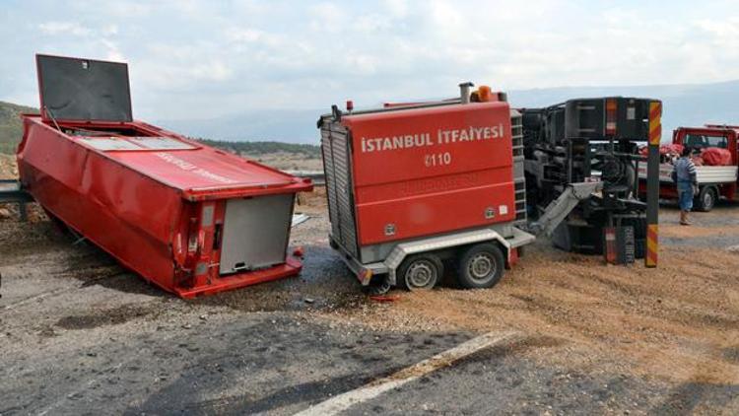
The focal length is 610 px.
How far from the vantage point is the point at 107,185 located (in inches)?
281

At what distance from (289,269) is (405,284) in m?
1.58

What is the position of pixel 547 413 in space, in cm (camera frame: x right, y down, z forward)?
(117, 136, 404)

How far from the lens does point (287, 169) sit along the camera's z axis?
1911 centimetres

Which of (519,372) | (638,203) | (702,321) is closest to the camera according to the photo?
(519,372)

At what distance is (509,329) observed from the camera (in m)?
5.59

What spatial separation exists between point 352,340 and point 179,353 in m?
1.45

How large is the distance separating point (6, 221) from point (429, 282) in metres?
7.72

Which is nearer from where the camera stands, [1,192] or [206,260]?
[206,260]

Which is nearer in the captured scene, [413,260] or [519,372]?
[519,372]

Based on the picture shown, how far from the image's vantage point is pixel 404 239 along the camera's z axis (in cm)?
668

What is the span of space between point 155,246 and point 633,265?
19.9ft

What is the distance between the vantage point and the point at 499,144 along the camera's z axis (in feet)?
22.6

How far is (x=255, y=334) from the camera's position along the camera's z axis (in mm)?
5523

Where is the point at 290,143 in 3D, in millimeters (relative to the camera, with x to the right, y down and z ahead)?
(-5564, -4527, 42938)

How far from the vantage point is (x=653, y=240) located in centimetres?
800

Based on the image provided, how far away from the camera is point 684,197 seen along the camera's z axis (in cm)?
1243

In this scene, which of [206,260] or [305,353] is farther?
[206,260]

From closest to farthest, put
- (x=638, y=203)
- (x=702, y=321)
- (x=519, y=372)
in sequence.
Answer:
(x=519, y=372) < (x=702, y=321) < (x=638, y=203)

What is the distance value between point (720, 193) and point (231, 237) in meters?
13.0

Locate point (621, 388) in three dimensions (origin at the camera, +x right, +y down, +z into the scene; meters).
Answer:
(1.81, 1.30, 4.40)

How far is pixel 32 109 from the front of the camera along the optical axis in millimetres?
36188

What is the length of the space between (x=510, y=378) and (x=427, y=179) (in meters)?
2.67
